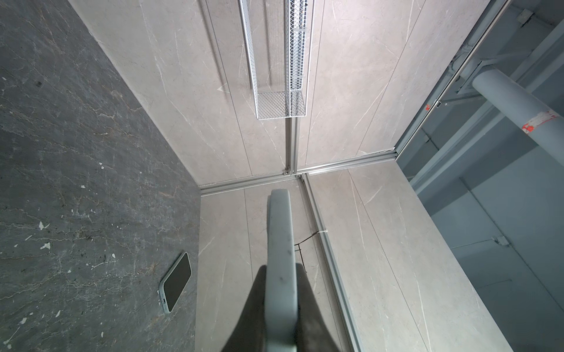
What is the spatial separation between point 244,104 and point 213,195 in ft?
1.534

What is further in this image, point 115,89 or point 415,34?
point 415,34

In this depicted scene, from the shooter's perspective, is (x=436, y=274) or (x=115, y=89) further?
(x=436, y=274)

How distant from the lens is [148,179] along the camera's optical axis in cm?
48.4

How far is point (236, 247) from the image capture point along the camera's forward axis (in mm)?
782

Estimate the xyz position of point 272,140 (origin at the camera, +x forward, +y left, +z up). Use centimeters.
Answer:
(75.1, 3.7, 9.6)

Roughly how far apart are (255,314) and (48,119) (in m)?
0.390

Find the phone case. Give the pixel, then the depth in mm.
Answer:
[177,283], 524 mm

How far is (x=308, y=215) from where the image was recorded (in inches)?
33.16

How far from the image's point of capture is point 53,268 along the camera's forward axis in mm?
249

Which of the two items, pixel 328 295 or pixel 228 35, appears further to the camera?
pixel 328 295

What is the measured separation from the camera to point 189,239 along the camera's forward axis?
655mm

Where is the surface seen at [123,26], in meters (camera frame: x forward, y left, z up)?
(0.400, 0.322, 0.266)

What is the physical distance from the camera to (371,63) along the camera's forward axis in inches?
22.84

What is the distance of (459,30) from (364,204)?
0.615m

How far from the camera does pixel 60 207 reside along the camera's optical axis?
0.269 metres

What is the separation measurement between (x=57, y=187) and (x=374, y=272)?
85.5 centimetres

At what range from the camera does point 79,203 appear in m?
0.298
